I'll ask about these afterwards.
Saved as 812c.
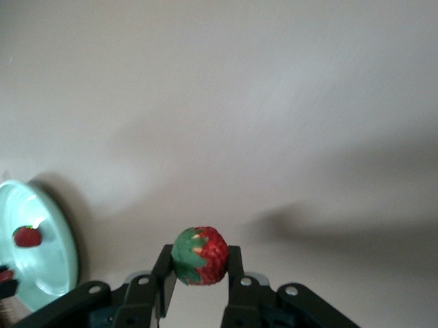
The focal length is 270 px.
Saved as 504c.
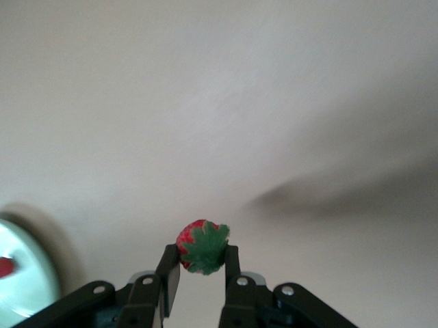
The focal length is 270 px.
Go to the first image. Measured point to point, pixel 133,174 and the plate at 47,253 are 21.0 centimetres apart.
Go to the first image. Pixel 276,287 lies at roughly 21.5 centimetres from the camera.
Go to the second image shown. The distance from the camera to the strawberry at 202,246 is 14.9 centimetres.
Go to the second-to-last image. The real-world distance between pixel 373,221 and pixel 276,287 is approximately 9.3 centimetres.
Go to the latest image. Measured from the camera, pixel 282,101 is 21.5 centimetres away.
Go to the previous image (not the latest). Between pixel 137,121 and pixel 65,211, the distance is 18.5 centimetres.
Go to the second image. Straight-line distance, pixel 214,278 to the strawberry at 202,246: 14.7 centimetres.
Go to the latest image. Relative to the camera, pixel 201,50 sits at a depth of 22.9 centimetres.
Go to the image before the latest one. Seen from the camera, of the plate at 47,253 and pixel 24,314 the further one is pixel 24,314.
